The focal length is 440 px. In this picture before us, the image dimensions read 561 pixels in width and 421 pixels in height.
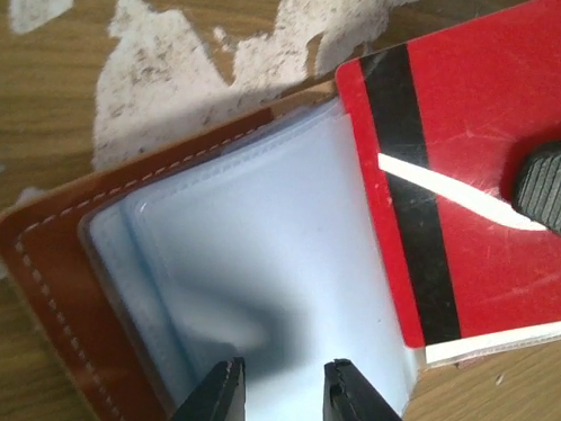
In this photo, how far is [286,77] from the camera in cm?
10.1

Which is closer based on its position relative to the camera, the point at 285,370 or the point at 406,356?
the point at 285,370

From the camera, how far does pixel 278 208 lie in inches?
3.63

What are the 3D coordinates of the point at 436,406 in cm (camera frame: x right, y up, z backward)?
(5.9, -7.5, -16.4)

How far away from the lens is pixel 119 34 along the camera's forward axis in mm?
80

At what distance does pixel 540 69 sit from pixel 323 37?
0.049 meters

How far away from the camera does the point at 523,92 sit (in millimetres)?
100

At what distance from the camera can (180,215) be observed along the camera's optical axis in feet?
0.263

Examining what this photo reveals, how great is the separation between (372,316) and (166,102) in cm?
7.4

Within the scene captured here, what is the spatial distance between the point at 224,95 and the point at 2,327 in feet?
0.199

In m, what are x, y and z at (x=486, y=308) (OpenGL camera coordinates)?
(0.057, -0.027, -0.121)

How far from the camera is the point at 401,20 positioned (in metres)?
0.117

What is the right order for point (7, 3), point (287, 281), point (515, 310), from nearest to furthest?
1. point (7, 3)
2. point (287, 281)
3. point (515, 310)

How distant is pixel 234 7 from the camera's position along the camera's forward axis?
0.091m

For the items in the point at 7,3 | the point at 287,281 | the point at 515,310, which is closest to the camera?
the point at 7,3

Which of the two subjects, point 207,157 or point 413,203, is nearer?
point 207,157

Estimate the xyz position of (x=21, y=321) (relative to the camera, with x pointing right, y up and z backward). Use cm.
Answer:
(-4.7, -2.0, -7.8)

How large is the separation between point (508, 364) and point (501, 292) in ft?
0.313

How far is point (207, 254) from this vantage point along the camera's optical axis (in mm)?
84

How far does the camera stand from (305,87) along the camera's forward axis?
10.4 cm

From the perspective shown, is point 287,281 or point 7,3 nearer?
point 7,3
